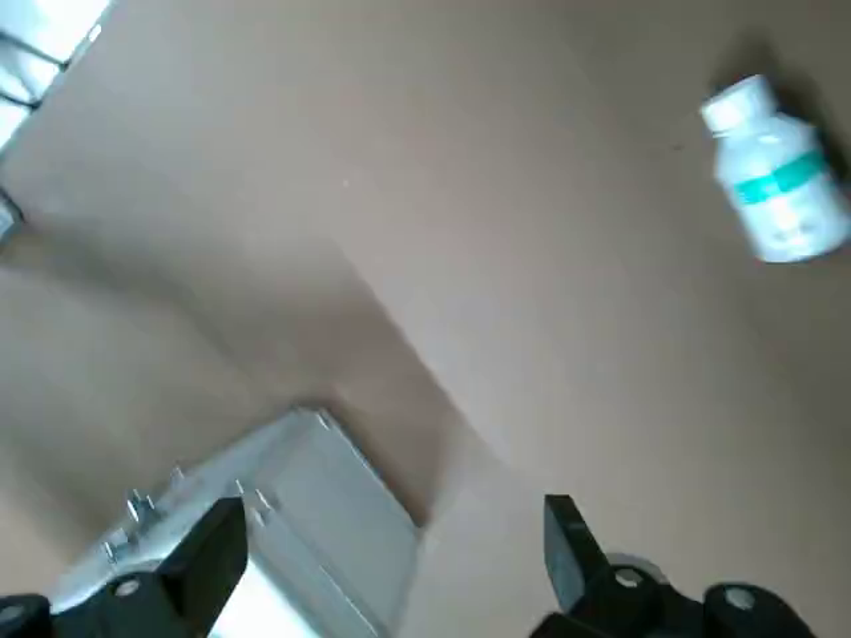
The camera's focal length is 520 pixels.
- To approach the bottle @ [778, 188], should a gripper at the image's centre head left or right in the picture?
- Right.
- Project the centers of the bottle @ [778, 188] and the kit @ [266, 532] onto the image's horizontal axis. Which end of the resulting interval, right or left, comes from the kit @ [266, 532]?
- Left.
